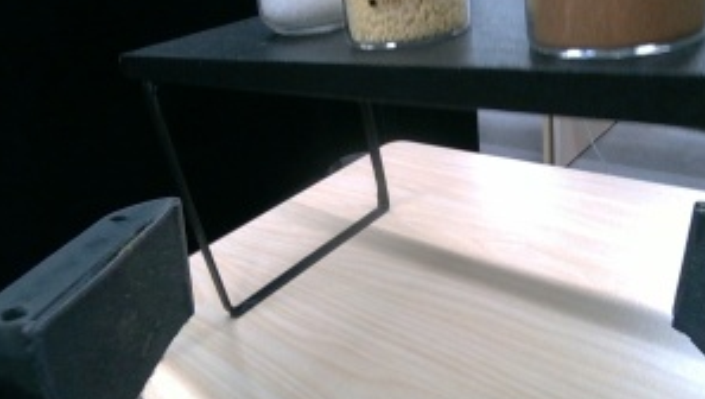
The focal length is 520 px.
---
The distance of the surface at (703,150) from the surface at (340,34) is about 196.6 centimetres.
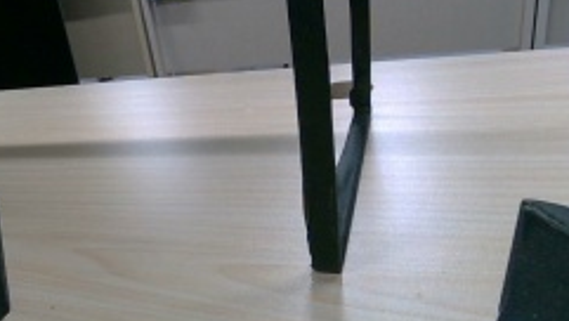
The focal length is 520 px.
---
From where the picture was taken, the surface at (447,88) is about 43.0 centimetres away.
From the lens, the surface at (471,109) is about 38.3 centimetres away.
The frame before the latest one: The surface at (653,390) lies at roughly 29.5 centimetres from the camera.
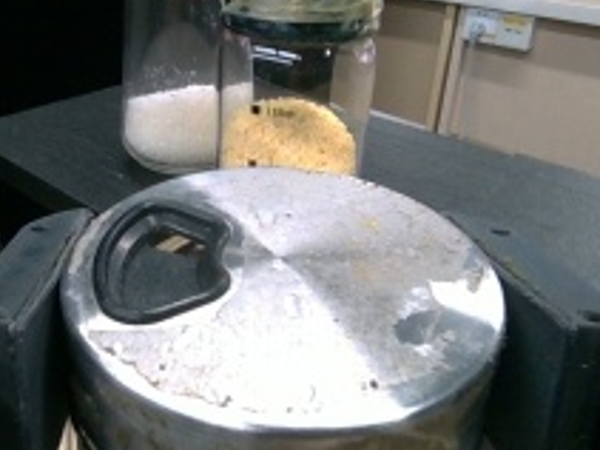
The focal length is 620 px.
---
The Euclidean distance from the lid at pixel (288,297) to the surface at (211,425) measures 2.1 centimetres.
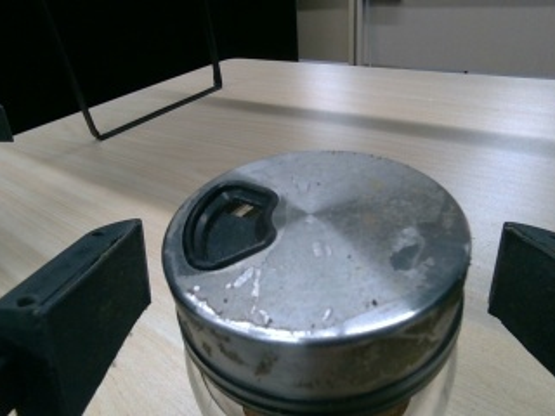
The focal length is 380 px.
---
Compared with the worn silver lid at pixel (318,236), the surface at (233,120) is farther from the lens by 36.1 centimetres.
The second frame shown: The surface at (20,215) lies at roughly 31.3 centimetres from the camera.
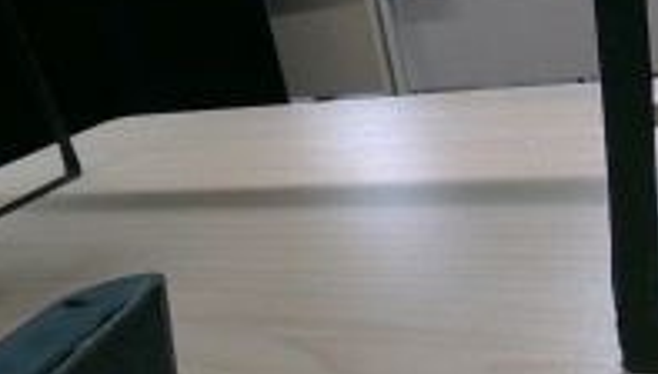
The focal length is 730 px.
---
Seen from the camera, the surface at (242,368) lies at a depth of 27.5 centimetres.
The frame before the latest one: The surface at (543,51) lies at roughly 130.4 centimetres from the camera.
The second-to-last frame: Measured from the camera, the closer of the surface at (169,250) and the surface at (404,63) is the surface at (169,250).
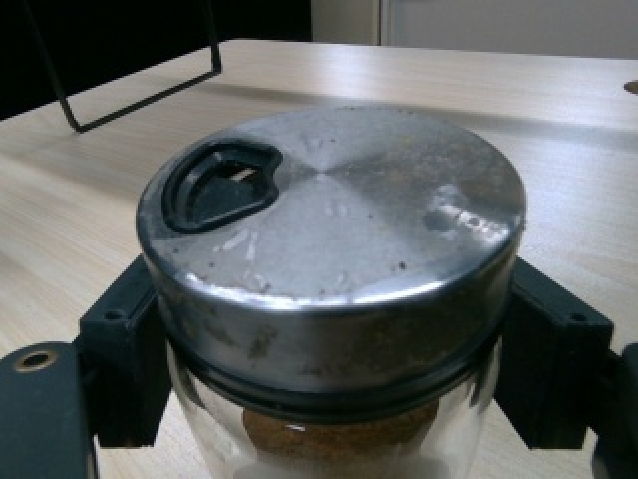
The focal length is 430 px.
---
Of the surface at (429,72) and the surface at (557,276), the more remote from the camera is the surface at (429,72).
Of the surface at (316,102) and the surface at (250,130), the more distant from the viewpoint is the surface at (316,102).
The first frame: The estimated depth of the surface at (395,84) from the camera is 19.7 centimetres.
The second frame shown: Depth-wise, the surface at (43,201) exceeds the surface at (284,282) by 10.0 centimetres.
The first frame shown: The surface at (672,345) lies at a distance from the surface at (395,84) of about 26.3 centimetres.
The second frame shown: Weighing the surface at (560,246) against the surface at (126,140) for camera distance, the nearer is the surface at (560,246).
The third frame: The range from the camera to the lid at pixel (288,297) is 7.9 centimetres.
